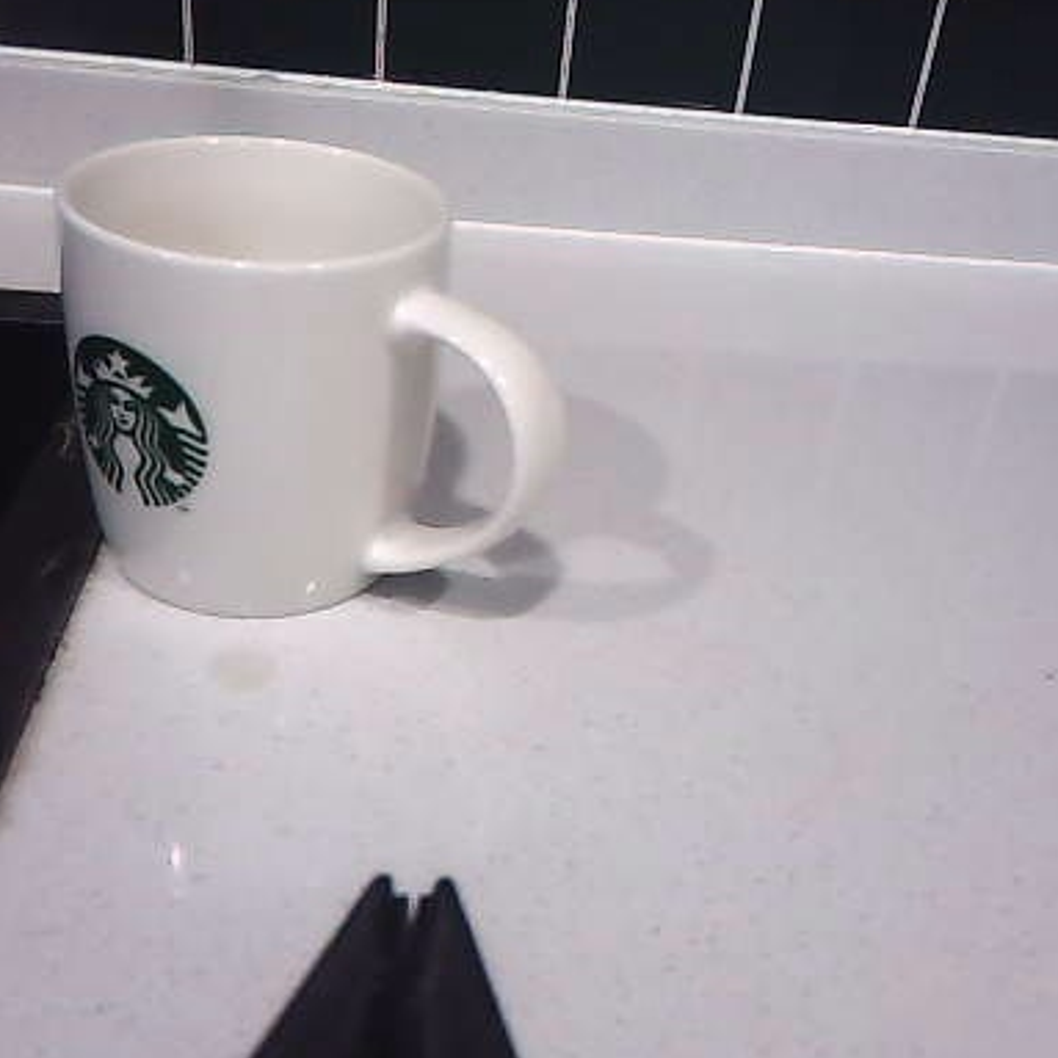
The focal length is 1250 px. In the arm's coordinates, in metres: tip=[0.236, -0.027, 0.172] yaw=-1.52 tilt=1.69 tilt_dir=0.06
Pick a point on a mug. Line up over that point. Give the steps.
Mug: pixel (249, 377)
Where the gripper would land: below the image
Gap right in the image ≈ -0.053 m
Gap up in the image ≈ 0.171 m
Image right, in the arm's axes = (cos(yaw), sin(yaw)) = (cos(-1.52), sin(-1.52)) = (0.051, -0.999)
Image up, in the arm's axes = (-sin(yaw), cos(yaw)) = (0.999, 0.051)
Move = gap right × image right + gap up × image up = -0.053 × (0.051, -0.999) + 0.171 × (0.999, 0.051) = (0.168, 0.062) m
Target = tip + move = (0.236, -0.027) + (0.168, 0.062) = (0.404, 0.035) m
Length of the move = √(0.168² + 0.062²) = 0.179 m
Already lined up (within 0.02 m)? 0.179 ≥ 0.02, so no
